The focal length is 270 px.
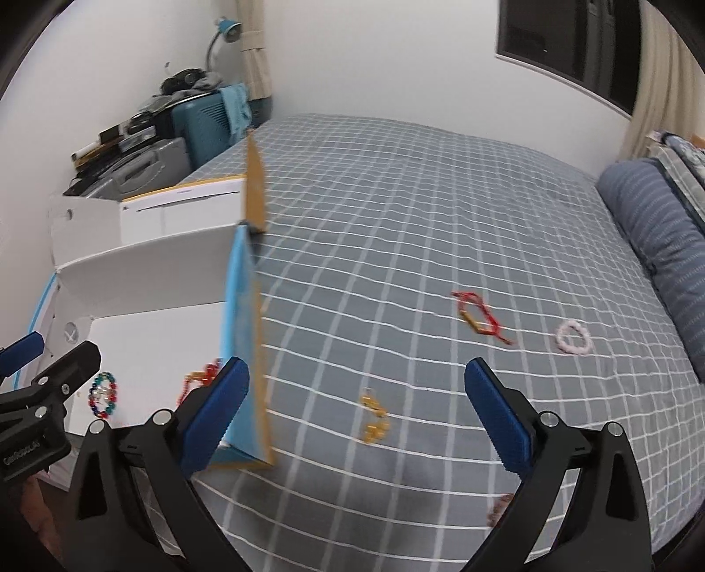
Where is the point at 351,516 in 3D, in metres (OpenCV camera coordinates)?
(-0.007, 0.201, 0.174)

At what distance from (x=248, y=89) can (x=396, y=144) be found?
0.68 meters

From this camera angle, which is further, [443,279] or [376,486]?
[443,279]

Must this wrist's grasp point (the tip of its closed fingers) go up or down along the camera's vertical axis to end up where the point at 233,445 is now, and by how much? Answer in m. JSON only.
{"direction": "down", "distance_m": 0.058}

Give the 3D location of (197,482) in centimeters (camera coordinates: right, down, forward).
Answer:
(-15.9, 19.2, 17.8)

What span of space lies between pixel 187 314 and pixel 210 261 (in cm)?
9.6

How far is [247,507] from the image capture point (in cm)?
16.9

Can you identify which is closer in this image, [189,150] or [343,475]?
[343,475]

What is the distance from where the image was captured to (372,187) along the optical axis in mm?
632

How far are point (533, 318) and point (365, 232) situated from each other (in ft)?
1.05

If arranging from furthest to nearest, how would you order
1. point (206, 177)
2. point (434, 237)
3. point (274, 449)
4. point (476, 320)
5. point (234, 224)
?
1. point (206, 177)
2. point (434, 237)
3. point (476, 320)
4. point (234, 224)
5. point (274, 449)

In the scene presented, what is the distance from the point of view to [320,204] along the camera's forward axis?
0.56 m

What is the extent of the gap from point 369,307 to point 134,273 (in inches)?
12.66

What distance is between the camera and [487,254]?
0.45 metres

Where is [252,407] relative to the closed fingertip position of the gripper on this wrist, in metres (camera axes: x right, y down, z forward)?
(-0.089, 0.062, 0.065)

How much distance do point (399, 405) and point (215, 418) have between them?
21.8 centimetres

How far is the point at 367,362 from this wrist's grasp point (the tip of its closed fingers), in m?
0.17

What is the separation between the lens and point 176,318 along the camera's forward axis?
31.5 cm

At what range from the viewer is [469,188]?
665 mm

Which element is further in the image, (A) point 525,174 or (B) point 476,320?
(A) point 525,174

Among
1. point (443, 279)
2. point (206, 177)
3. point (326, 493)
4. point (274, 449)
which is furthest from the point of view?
point (206, 177)

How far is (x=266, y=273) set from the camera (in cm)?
38.5

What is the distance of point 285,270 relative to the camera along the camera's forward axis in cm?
39.3

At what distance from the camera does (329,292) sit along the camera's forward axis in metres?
0.36

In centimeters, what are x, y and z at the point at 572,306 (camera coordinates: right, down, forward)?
(36.7, 3.5, 36.2)

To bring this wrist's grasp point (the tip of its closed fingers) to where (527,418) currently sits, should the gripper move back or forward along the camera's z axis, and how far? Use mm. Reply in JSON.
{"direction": "back", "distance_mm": 65}

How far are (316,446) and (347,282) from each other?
22.4 centimetres
